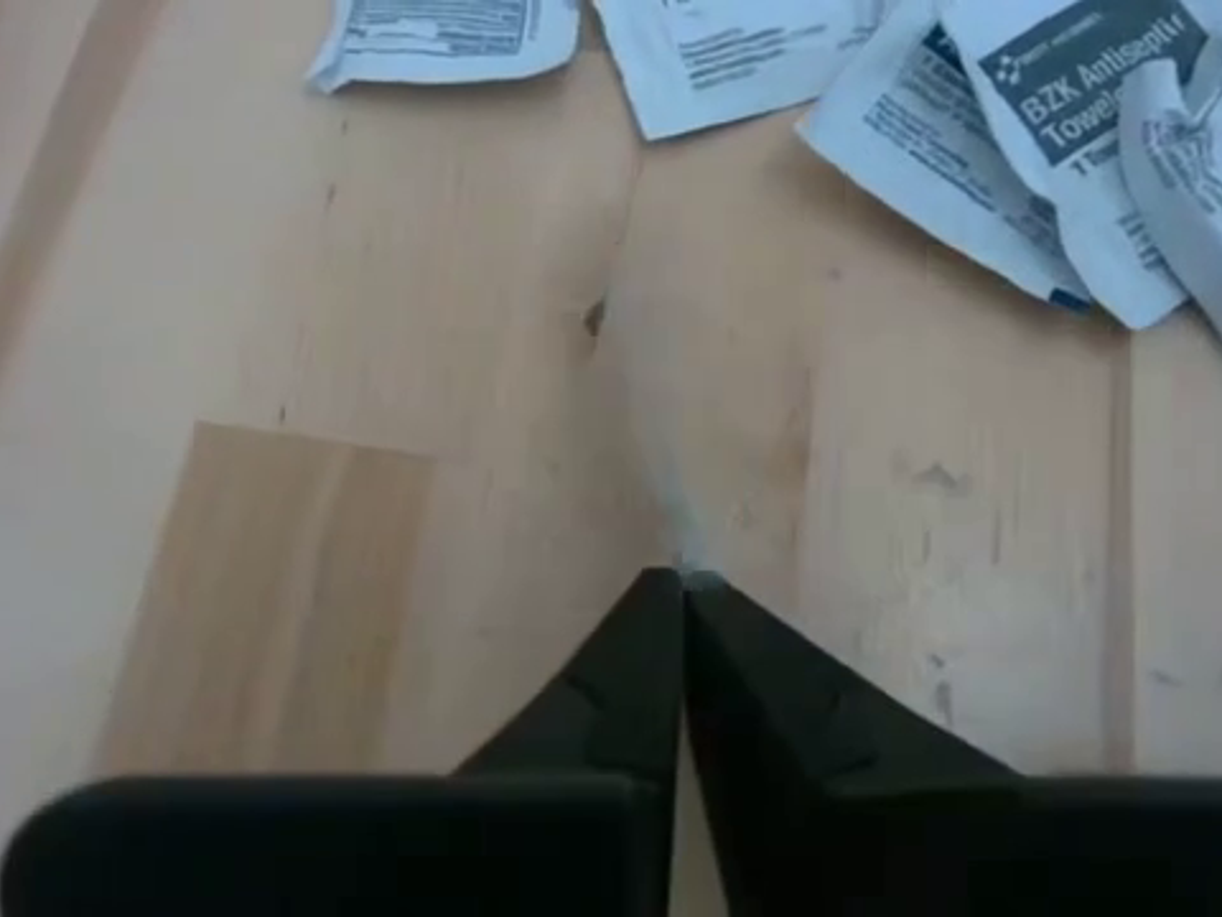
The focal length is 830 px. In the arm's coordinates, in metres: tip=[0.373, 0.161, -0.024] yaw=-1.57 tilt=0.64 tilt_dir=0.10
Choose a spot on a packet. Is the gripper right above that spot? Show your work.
Packet: pixel (897, 128)
Going straight down, the gripper lands at: (686, 602)
Gap right in the picture ≈ 0.030 m
Gap up in the picture ≈ 0.064 m
Picture right, in the arm's axes = (cos(yaw), sin(yaw)) = (cos(-1.57), sin(-1.57)) = (0.001, -1.000)
Picture up, in the arm's axes = (-sin(yaw), cos(yaw)) = (1.000, 0.001)
Move = gap right × picture right + gap up × picture up = 0.030 × (0.001, -1.000) + 0.064 × (1.000, 0.001) = (0.064, -0.030) m
Goal = tip + move = (0.373, 0.161) + (0.064, -0.030) = (0.437, 0.131) m
Distance to move = √(0.064² + (-0.030)²) = 0.071 m
Lined up (within 0.02 m)? 0.071 ≥ 0.02, so no
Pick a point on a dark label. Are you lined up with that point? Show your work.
Dark label: pixel (1055, 72)
Going straight down, the gripper lands at: (686, 602)
Gap right in the picture ≈ 0.052 m
Gap up in the picture ≈ 0.071 m
Picture right, in the arm's axes = (cos(yaw), sin(yaw)) = (cos(-1.57), sin(-1.57)) = (0.001, -1.000)
Picture up, in the arm's axes = (-sin(yaw), cos(yaw)) = (1.000, 0.001)
Move = gap right × picture right + gap up × picture up = 0.052 × (0.001, -1.000) + 0.071 × (1.000, 0.001) = (0.071, -0.052) m
Goal = tip + move = (0.373, 0.161) + (0.071, -0.052) = (0.444, 0.109) m
Distance to move = √(0.071² + (-0.052)²) = 0.088 m
Lined up (within 0.02 m)? 0.088 ≥ 0.02, so no
